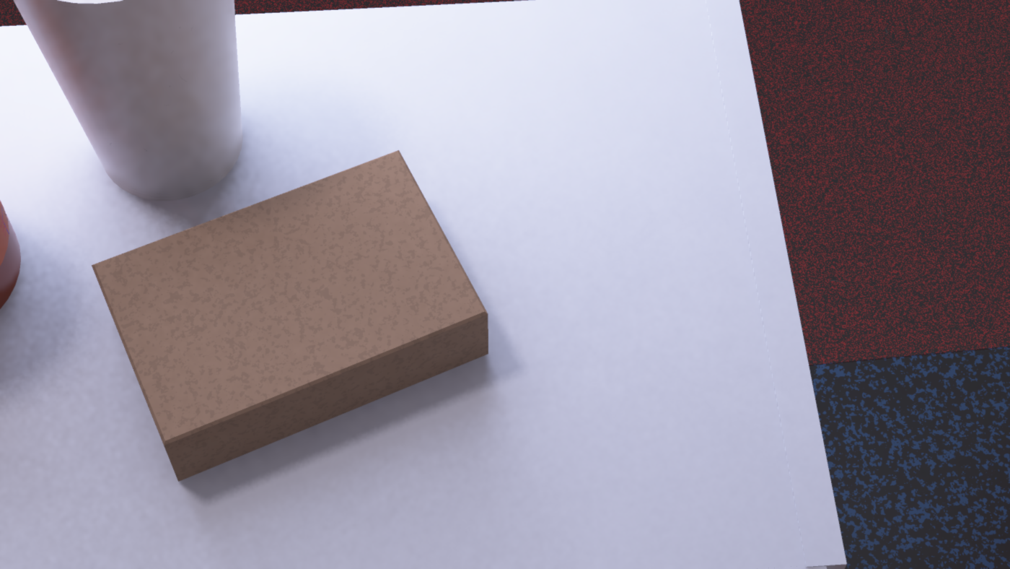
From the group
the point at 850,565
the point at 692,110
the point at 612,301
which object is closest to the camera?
the point at 612,301

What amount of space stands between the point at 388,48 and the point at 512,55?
43 millimetres

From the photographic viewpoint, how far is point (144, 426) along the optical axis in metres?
0.482

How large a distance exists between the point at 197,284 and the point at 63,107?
106 mm

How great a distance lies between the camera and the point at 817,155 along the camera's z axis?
2.245 meters

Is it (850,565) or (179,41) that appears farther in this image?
(850,565)

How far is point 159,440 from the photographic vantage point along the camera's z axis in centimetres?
48.0

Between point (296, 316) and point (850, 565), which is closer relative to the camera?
point (296, 316)

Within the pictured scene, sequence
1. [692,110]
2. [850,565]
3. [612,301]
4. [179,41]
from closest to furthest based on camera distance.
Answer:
[179,41] → [612,301] → [692,110] → [850,565]

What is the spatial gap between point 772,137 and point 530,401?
1.827 metres

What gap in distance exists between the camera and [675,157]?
1.755 ft

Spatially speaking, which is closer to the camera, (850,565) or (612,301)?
(612,301)

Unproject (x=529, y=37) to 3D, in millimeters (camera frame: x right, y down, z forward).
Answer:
(8, -86, 562)

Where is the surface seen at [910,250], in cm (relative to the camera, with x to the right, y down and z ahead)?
(54.5, -4.6, 216.4)

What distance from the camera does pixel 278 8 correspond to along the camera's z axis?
7.807ft

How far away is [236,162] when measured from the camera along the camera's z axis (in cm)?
53.3

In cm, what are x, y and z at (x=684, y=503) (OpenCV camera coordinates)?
(5.2, 6.4, 47.0)

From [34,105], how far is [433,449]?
7.39 inches

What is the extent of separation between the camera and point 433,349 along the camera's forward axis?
1.563ft

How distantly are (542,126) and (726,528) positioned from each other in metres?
0.153

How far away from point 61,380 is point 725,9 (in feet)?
0.851

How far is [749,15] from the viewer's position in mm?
2378

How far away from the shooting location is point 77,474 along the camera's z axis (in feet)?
1.555
